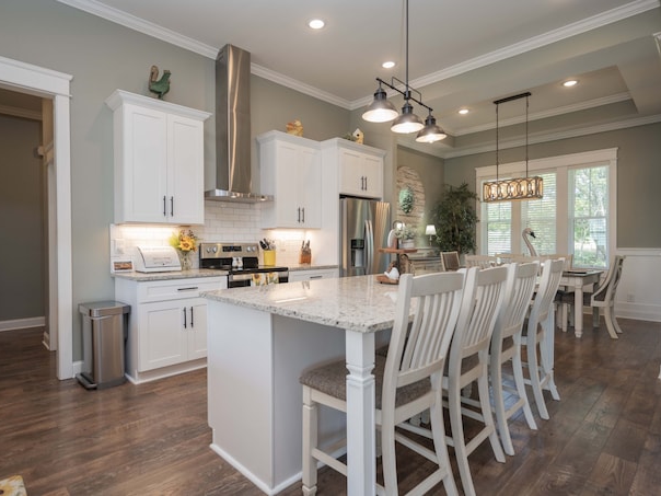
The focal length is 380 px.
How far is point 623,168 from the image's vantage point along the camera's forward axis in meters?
5.67

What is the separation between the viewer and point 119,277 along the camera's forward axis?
3369mm

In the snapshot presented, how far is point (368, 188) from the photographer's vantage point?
16.9ft

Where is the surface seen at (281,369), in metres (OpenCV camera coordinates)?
(-0.22, 0.56, 1.75)

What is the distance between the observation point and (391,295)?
2.00m

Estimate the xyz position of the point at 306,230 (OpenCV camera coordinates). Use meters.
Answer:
(-0.31, -0.24, 5.09)

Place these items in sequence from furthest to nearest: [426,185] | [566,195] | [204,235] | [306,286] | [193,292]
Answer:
[426,185] → [566,195] → [204,235] → [193,292] → [306,286]

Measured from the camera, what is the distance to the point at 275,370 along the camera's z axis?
5.63 ft

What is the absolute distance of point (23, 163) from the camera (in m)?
5.27

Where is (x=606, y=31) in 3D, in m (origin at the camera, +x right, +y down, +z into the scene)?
(2.52, -1.98, 3.40)

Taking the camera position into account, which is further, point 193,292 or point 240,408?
point 193,292

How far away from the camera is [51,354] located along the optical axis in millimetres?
3955

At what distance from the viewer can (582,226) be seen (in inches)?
241

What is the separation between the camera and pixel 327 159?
4880mm

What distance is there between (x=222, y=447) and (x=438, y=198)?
6.71 metres

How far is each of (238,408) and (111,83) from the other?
3.21 meters

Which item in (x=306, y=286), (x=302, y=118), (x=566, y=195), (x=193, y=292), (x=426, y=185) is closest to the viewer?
(x=306, y=286)

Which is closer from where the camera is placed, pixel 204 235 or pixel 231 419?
pixel 231 419

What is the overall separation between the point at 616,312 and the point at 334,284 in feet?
18.1

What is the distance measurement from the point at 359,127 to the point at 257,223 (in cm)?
220

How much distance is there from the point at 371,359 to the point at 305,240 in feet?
12.7

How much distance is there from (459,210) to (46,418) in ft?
21.7

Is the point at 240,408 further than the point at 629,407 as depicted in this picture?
No
